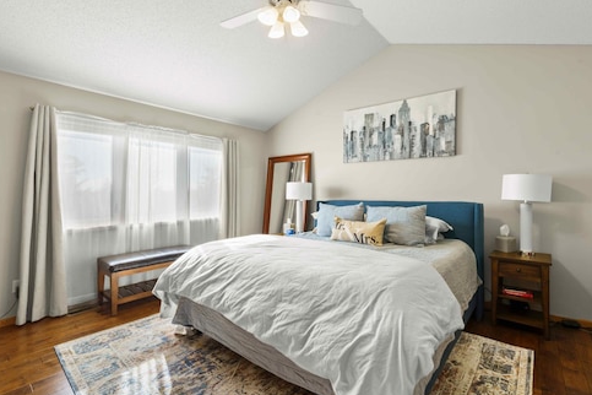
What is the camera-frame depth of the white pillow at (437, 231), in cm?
286.3
